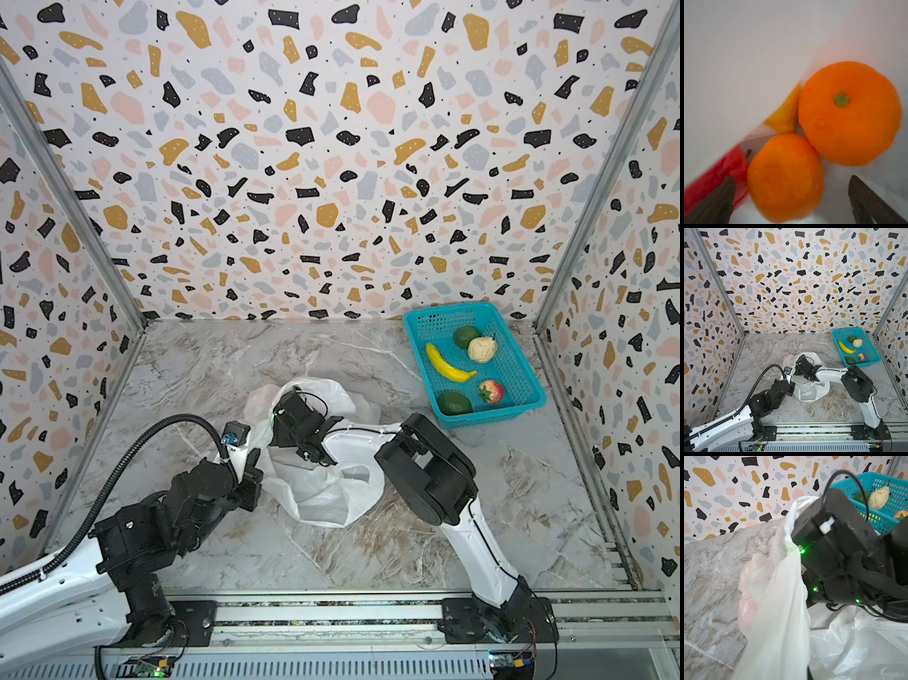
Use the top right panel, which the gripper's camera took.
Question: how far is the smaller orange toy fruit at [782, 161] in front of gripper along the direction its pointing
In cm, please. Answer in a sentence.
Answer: The approach-axis offset between the TCP and the smaller orange toy fruit at [782, 161] is 0.7 cm.

